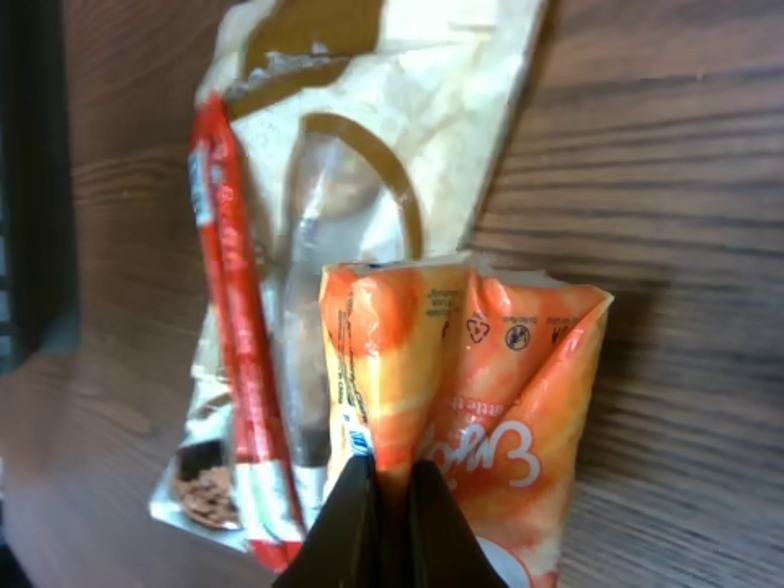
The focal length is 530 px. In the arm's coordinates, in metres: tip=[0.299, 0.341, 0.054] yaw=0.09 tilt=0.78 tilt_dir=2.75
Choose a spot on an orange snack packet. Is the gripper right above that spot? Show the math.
Orange snack packet: pixel (492, 384)
Where the gripper would land: (554, 406)
Offset right in the image ≈ 0.010 m, after correcting for the viewing angle (in raw pixels, the point is left of the landing spot)
Offset up in the image ≈ 0.017 m
Image right, in the arm's axes = (cos(yaw), sin(yaw)) = (cos(0.09), sin(0.09)) = (0.996, 0.090)
Image up, in the arm's axes = (-sin(yaw), cos(yaw)) = (-0.090, 0.996)
Move = offset right · image right + offset up · image up = 0.010 · (0.996, 0.090) + 0.017 · (-0.090, 0.996) = (0.008, 0.018) m
Target = tip + move = (0.299, 0.341) + (0.008, 0.018) = (0.307, 0.359) m
Distance to move = √(0.008² + 0.018²) = 0.01970 m
Lined up (within 0.02 m)? 0.01970 < 0.02, so yes
